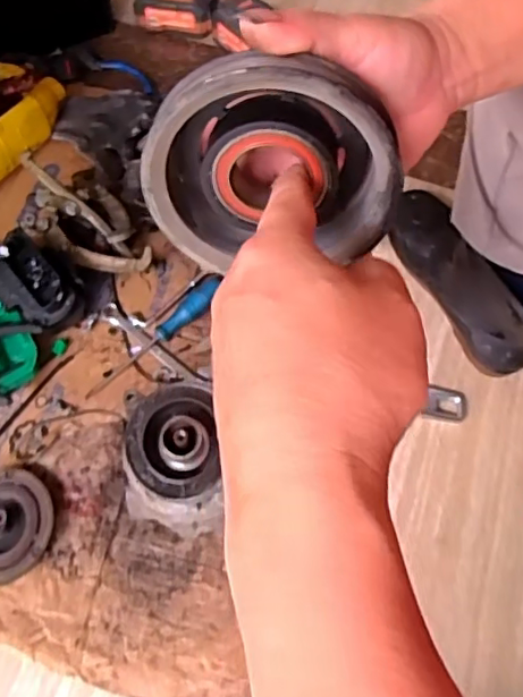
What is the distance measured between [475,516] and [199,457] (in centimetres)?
30.8

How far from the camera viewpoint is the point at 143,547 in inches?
28.14

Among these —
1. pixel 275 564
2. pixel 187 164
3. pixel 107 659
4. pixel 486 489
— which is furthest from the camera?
pixel 486 489

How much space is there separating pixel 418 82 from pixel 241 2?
76.8cm

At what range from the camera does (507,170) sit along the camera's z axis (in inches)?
20.70

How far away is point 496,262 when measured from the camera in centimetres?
62.2

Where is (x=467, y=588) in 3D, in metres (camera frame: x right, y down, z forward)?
(0.192, 0.214, 0.713)

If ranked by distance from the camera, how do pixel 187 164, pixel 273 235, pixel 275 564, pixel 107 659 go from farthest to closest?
pixel 107 659
pixel 187 164
pixel 273 235
pixel 275 564

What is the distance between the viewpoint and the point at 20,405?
760mm

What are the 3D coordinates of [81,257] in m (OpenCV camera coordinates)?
(-0.223, -0.113, 0.786)

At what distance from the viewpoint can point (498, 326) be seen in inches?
28.32

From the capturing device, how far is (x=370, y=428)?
19.6 cm

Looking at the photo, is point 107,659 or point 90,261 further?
point 90,261

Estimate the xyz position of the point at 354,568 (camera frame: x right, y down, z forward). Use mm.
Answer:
(21, 49, 175)

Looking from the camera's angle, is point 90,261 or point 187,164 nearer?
point 187,164

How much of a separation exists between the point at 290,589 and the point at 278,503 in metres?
0.019

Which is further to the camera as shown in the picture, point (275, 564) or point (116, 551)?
point (116, 551)

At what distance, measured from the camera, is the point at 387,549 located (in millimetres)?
180

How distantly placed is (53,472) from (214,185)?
0.526m

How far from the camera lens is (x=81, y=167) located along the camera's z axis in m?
0.875

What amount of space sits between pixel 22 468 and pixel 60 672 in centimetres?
18.4

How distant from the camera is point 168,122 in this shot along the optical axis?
10.42 inches

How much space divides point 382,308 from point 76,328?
63.3cm
